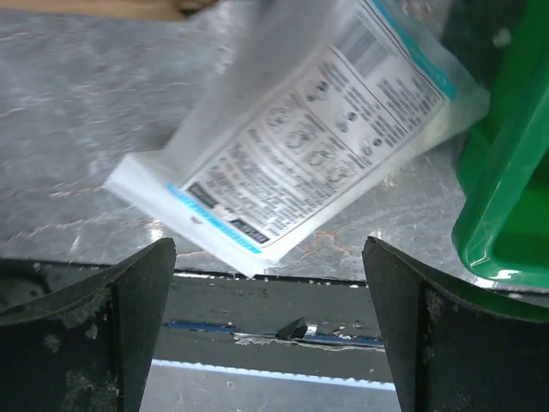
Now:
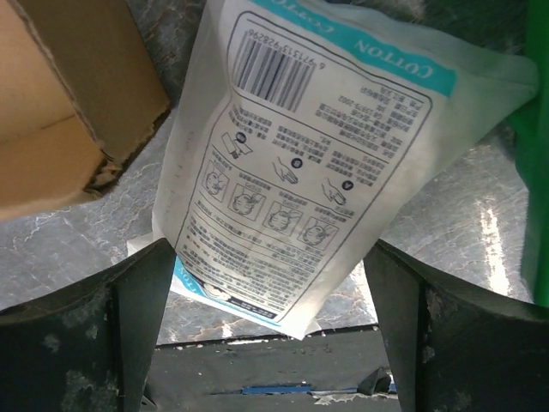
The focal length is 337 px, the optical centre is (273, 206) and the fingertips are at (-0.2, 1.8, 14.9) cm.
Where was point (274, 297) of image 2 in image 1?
[277, 223]
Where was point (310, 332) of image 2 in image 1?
[256, 274]
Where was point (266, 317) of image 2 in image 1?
[256, 241]
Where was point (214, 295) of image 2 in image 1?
[220, 215]
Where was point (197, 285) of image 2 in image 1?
[201, 205]
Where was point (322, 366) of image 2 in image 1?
[253, 309]
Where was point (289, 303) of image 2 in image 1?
[286, 229]
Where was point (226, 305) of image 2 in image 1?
[218, 228]
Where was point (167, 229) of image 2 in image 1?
[198, 149]
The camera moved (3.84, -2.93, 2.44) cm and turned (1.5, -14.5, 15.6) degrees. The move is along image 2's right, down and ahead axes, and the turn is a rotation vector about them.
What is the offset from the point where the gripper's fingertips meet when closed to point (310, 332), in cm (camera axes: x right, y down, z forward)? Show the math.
Match in image 1: (256, 274)
Lens distortion: small
With the camera's turn undone = (256, 274) rotated by (-1.5, 14.5, -15.6) degrees = (362, 275)
Disparity in y = 275 - 332 = -57 px
Pixels from centre = 275 - 206 = 69 px
Depth = (focal length * move down - pixels from centre * move ahead) / disparity = (337 * (-2.93) - 69 * 2.44) / (-57) = (-987.41 - 168.36) / (-57) = -1155.77 / (-57) = 20.3 cm
Right of the camera = (x - centre x) * depth / focal length = (310 - 273) * 20.3 / 337 = 2.2 cm
Down from the camera = (y - centre y) * depth / focal length = (332 - 206) * 20.3 / 337 = 7.6 cm
Offset = (right, down, depth) - fingertips = (2.2, 7.6, 20.3) - (-0.2, 1.8, 14.9) = (2.4, 5.8, 5.4) cm
Between the fingers? no
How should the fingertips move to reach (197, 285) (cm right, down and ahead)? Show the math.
Match in image 1: (201, 205)
Lens distortion: small
With the camera's turn undone = (201, 205) rotated by (-1.5, 14.5, -15.6) degrees = (290, 221)
Disparity in x = 290 - 197 = 93 px
Pixels from centre = 290 - 273 = 17 px
Depth = (focal length * move right - pixels from centre * move ahead) / disparity = (337 * 3.84 - 17 * 2.44) / 93 = (1294.08 - 41.48) / 93 = 1252.6 / 93 = 13.5 cm
Right of the camera = (x - centre x) * depth / focal length = (197 - 273) * 13.5 / 337 = -3.0 cm
Down from the camera = (y - centre y) * depth / focal length = (285 - 206) * 13.5 / 337 = 3.2 cm
Offset = (right, down, depth) - fingertips = (-3.0, 3.2, 13.5) - (-0.2, 1.8, 14.9) = (-2.8, 1.4, -1.4) cm
Between the fingers? maybe
